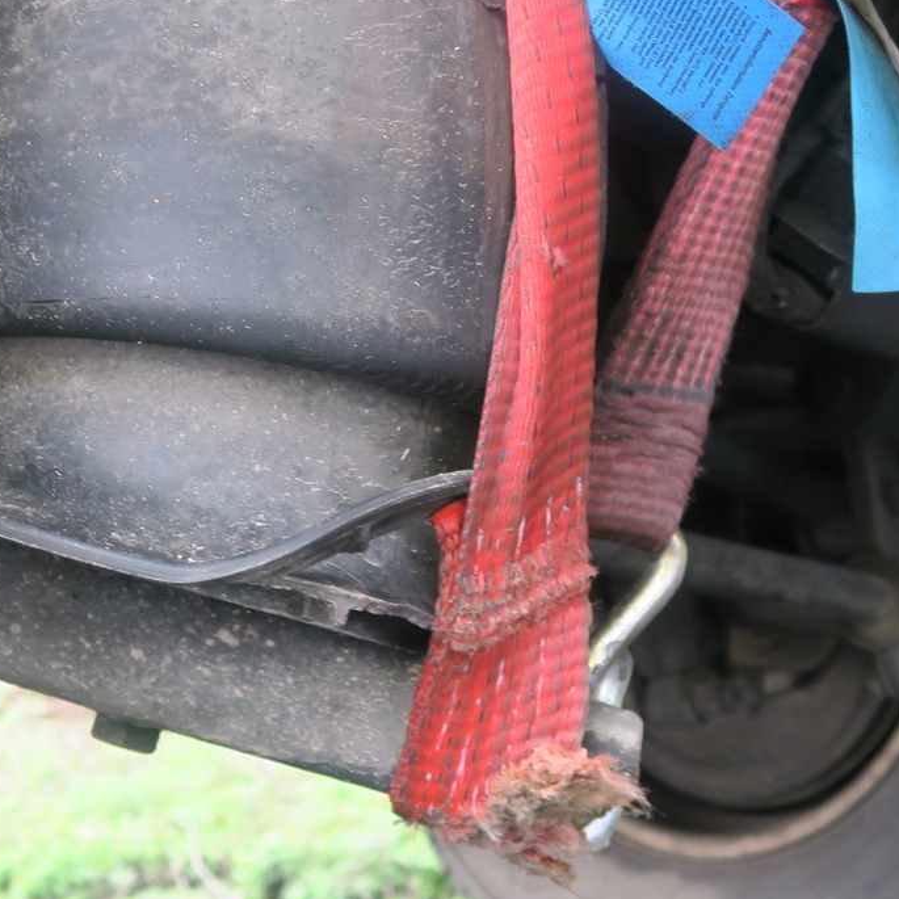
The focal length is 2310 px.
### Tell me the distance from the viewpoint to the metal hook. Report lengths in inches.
Approximately 32.3 inches.

